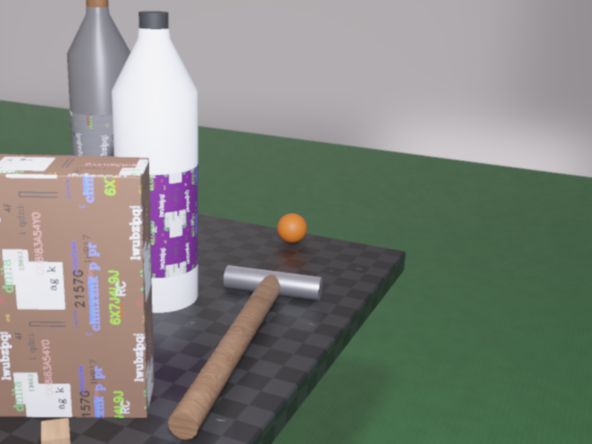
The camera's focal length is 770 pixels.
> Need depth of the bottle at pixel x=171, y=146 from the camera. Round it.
77 centimeters.
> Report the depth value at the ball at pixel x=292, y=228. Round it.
102 centimeters.
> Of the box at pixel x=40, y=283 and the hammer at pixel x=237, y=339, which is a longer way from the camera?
The hammer.
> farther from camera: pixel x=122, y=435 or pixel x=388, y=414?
Pixel x=388, y=414.
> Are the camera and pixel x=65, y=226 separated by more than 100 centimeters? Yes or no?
No.
